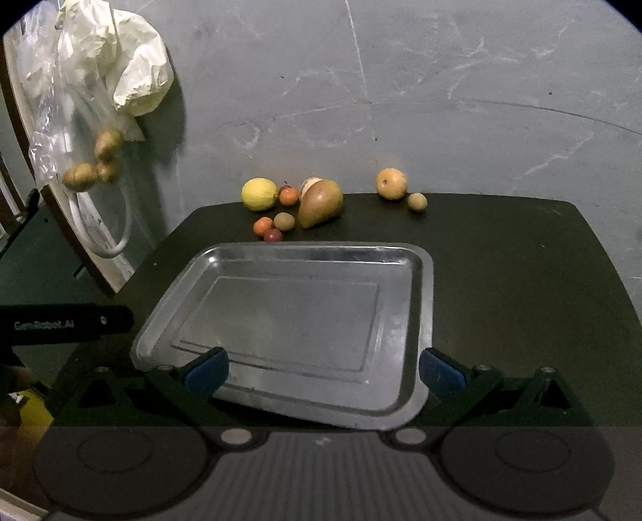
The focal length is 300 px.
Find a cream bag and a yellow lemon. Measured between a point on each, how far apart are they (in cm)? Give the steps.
Cream bag: at (137, 80), depth ≈ 34.4 cm
Yellow lemon: at (259, 193), depth ≈ 44.7 cm
Gap across the image ≈ 27.9 cm
Depth gap = 44.7 - 34.4 = 10.3 cm
Total distance = sqrt(gap across the image^2 + depth gap^2) = sqrt(27.9^2 + 10.3^2) = 29.7 cm
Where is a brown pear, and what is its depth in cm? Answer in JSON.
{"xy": [320, 209], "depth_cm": 37.6}
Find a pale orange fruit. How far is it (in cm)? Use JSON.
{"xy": [391, 183], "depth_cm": 38.8}
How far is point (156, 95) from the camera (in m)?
0.384
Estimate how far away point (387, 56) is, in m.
0.307
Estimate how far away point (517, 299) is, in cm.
23.9
